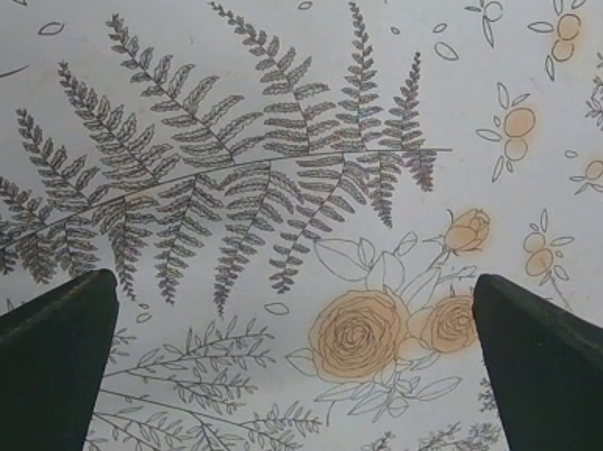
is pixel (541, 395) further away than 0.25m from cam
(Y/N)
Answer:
N.
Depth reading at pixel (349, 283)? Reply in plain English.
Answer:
The camera sees pixel (349, 283) at a depth of 0.224m.
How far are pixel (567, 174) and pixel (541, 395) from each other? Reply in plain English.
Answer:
Measured in 3D, the distance from pixel (567, 174) to pixel (541, 395) is 0.148m.
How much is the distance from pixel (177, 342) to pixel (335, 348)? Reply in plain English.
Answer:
Measured in 3D, the distance from pixel (177, 342) to pixel (335, 348) is 0.060m.
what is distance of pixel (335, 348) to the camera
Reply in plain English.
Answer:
The depth of pixel (335, 348) is 0.233m.
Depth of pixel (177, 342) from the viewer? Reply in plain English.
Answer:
The camera sees pixel (177, 342) at a depth of 0.213m.
